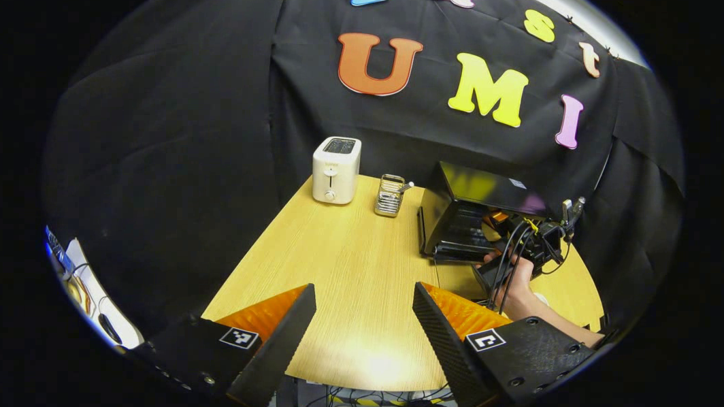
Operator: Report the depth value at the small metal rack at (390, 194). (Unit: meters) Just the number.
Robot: 0.605
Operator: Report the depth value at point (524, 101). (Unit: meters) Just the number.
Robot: 0.606
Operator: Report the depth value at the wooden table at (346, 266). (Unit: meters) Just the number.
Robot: 0.439
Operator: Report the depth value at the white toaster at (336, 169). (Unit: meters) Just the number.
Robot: 0.546
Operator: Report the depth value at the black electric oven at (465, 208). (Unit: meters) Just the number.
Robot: 0.387
